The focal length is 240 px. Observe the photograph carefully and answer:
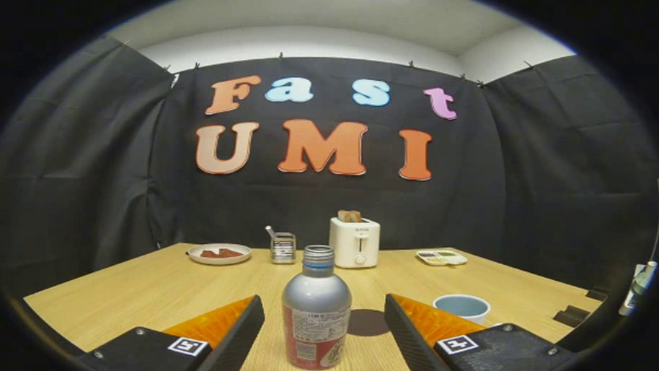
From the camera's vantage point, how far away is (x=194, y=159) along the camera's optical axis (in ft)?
2.629

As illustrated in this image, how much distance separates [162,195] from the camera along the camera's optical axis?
768 millimetres

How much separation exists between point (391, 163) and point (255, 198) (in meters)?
0.501

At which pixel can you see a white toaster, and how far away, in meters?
(354, 241), 0.577 meters

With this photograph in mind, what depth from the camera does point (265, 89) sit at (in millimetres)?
842

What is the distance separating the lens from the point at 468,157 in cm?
85.8

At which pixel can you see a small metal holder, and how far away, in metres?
(282,247), 0.610 metres

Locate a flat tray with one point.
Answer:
[442, 258]

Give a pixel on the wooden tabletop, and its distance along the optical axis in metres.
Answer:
(138, 294), 0.294 metres

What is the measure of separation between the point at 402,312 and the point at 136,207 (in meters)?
1.008

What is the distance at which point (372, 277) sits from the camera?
50.8 centimetres

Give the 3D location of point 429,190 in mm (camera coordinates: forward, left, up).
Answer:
(830, -373, -13)

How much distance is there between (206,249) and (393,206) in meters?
0.662

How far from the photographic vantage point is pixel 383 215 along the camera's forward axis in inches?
31.94

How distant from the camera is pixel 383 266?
594 mm

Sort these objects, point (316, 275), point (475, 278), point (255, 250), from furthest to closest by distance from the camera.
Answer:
point (255, 250) > point (475, 278) > point (316, 275)

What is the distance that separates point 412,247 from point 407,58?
3.579 ft

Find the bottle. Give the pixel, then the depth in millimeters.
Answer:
(316, 309), 169 millimeters

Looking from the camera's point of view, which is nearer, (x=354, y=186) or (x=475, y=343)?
(x=475, y=343)

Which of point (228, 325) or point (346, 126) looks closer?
point (228, 325)

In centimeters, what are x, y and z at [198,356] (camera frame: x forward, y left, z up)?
(5.2, 4.6, -6.7)

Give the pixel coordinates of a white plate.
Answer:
[218,254]

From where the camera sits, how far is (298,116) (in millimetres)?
834
